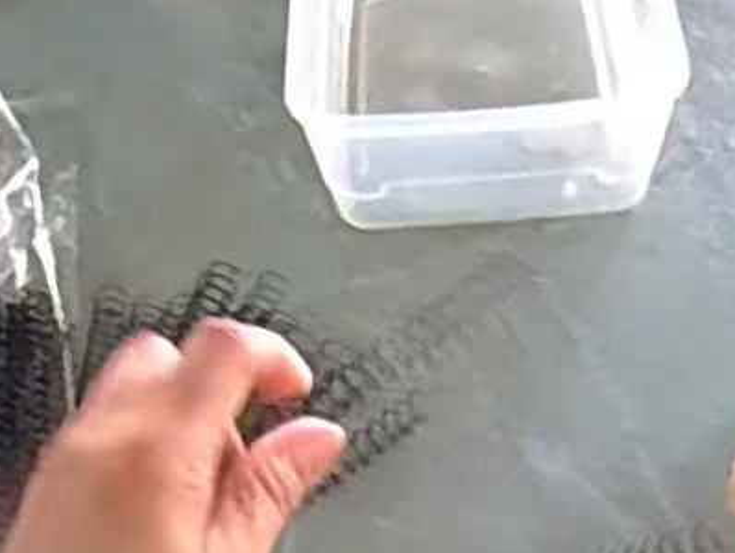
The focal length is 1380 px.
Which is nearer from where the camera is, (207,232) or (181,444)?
(181,444)

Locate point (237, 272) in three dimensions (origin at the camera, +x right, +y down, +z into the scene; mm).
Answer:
(-51, -1, 545)

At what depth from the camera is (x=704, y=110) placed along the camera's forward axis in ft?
2.02

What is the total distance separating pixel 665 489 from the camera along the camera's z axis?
1.556 feet

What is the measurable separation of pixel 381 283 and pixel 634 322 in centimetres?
10.3

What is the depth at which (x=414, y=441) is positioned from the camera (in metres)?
0.50

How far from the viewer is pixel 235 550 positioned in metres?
0.36

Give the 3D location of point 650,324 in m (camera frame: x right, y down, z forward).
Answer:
(0.110, 0.019, 0.530)

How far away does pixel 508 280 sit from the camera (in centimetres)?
55.4

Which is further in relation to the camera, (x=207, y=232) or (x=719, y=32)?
(x=719, y=32)

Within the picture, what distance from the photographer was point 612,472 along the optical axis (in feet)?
1.59

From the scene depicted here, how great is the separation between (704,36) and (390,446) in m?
0.28

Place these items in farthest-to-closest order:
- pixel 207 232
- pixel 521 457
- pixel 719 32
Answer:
pixel 719 32 > pixel 207 232 > pixel 521 457

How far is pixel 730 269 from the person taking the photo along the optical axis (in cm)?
54.6

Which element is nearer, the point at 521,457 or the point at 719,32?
the point at 521,457

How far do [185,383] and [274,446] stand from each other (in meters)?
0.04

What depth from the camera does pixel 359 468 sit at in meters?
0.49

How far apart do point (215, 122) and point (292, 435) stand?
0.29 meters

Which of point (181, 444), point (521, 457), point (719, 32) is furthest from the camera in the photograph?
point (719, 32)

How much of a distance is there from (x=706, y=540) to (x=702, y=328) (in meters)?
0.10

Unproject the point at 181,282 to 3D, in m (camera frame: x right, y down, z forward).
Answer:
(-0.076, 0.002, 0.570)

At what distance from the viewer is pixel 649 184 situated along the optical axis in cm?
58.7

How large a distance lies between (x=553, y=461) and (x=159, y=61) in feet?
1.01
